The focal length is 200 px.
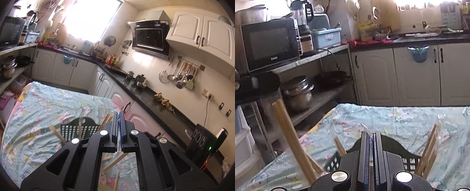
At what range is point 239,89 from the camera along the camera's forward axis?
131mm

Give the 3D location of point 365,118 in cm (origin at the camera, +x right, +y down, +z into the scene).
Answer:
(5.0, 8.9, 74.1)

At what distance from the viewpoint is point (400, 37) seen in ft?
6.283

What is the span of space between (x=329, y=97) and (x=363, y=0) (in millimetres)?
1359

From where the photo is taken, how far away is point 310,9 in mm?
1393

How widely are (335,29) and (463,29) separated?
1346 millimetres

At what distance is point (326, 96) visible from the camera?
158.4 centimetres

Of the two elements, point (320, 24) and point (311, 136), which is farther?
point (320, 24)

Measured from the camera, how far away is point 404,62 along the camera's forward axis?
171.6 centimetres

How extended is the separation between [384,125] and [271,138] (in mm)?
712

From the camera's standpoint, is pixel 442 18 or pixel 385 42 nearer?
pixel 385 42

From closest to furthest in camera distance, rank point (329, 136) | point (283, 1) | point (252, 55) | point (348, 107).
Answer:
point (329, 136)
point (348, 107)
point (252, 55)
point (283, 1)

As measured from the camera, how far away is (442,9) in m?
1.852

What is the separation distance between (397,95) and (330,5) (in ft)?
4.085

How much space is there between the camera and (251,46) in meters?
0.931

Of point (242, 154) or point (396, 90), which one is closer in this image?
point (242, 154)

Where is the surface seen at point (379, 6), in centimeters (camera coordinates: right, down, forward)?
(30.7, -105.1, 211.9)

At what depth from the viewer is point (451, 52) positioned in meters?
1.497

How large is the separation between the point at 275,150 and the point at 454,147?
973 mm

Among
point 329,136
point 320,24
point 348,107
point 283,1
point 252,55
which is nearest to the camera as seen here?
point 329,136

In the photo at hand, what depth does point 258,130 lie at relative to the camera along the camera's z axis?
3.661 ft

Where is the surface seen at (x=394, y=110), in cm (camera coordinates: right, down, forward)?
(16.7, 6.0, 76.2)

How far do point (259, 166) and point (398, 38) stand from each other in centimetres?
162.9
